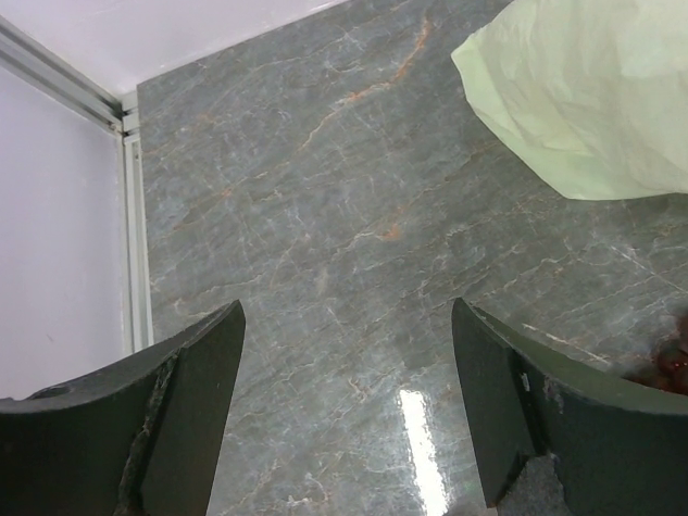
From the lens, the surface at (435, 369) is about 0.352 meters away.
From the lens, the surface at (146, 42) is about 0.470 meters away.
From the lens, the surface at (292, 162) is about 0.432 meters away.
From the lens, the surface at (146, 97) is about 0.505 meters away.
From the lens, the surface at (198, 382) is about 0.105 meters away.
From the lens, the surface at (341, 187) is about 0.411 meters away.
